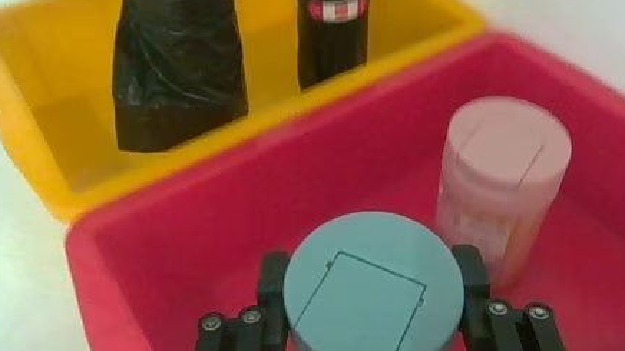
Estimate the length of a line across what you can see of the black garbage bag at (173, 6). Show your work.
True size ≈ 5.1 cm
Endpoints: (120, 12), (233, 0)
Size in pixels = √((233 - 120)² + (12 - 0)²) = 114 px
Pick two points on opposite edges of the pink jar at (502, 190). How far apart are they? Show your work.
True size ≈ 4.5 cm
Endpoints: (441, 161), (546, 211)
Size in pixels = √((546 - 441)² + (211 - 161)²) = 116 px
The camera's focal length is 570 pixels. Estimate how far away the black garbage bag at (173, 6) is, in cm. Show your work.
Depth = focal length × true size / size in pixels = 570 × 5.1 / 114 = 25.5 cm
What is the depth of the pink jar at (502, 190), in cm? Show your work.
Depth = focal length × true size / size in pixels = 570 × 4.5 / 116 = 22.1 cm
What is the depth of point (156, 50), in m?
0.249
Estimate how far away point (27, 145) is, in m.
0.237
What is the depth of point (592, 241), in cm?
28.1
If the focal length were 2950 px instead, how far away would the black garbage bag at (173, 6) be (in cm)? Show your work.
Depth = focal length × true size / size in pixels = 2950 × 5.1 / 114 = 132.0 cm
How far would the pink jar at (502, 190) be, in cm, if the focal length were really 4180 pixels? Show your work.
Depth = focal length × true size / size in pixels = 4180 × 4.5 / 116 = 162.2 cm
